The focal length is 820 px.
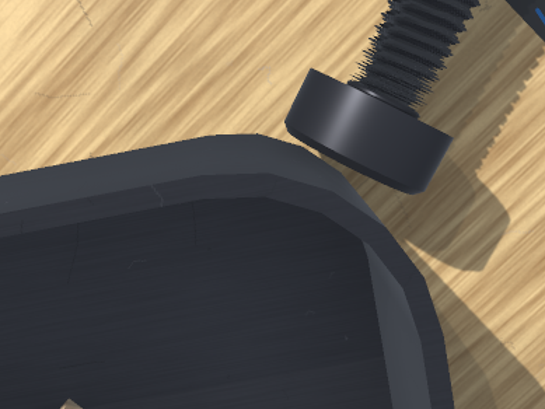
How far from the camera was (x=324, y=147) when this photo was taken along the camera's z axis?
0.184 metres

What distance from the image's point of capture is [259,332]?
0.225 meters

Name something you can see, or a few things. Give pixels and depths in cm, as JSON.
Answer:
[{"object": "bolt", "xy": [418, 35], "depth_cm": 18.8}]

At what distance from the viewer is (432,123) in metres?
0.219

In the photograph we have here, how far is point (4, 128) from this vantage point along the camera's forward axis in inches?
8.40

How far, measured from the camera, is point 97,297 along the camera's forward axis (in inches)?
8.69

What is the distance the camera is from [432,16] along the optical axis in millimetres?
188

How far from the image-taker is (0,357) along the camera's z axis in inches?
8.77
